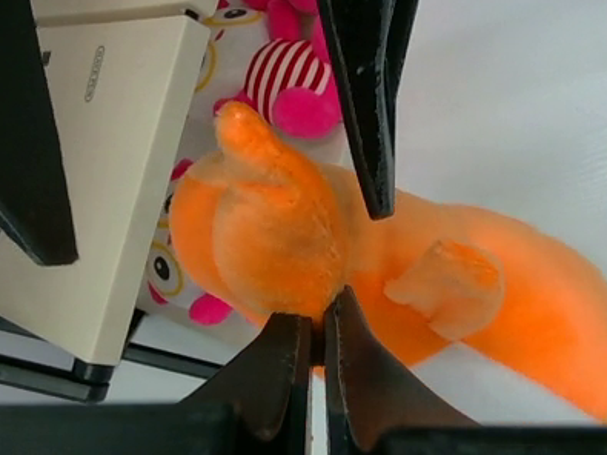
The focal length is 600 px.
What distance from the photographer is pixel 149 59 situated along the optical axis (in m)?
0.401

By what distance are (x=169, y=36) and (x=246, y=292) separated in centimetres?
30.9

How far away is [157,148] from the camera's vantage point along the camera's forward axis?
382 mm

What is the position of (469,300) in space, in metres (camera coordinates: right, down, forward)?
(0.038, 0.017, 0.138)

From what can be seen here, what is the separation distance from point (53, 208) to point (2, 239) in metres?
0.351

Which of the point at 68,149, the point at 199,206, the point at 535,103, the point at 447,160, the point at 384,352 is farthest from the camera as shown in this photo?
the point at 447,160

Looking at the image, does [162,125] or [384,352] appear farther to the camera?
[162,125]

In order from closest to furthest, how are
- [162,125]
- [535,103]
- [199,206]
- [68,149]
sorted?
1. [199,206]
2. [162,125]
3. [68,149]
4. [535,103]

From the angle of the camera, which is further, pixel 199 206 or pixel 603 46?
pixel 603 46

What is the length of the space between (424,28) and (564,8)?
125mm

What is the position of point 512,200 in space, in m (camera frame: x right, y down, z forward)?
(0.167, -0.022, 0.476)

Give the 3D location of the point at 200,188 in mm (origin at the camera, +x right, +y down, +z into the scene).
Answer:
(-24, -9, 140)

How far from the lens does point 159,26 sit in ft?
1.318

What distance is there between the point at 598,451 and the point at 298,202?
8.5 cm

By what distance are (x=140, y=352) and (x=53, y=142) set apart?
1.298 ft

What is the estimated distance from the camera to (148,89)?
394 millimetres

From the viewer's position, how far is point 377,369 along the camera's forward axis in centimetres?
9.1

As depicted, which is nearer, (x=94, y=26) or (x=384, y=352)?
(x=384, y=352)

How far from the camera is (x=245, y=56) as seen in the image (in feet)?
1.830

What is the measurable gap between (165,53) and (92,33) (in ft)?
0.308

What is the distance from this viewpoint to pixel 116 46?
1.401 ft

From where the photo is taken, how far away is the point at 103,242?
1.269 feet

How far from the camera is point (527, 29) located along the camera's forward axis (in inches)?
19.64
